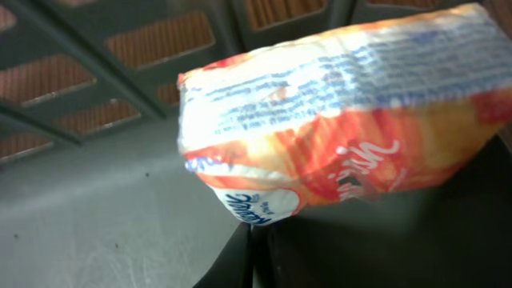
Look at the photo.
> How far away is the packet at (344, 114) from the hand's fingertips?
6.2 centimeters.
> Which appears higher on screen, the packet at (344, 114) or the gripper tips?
The packet at (344, 114).
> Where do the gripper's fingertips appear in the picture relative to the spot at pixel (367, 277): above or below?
Above.
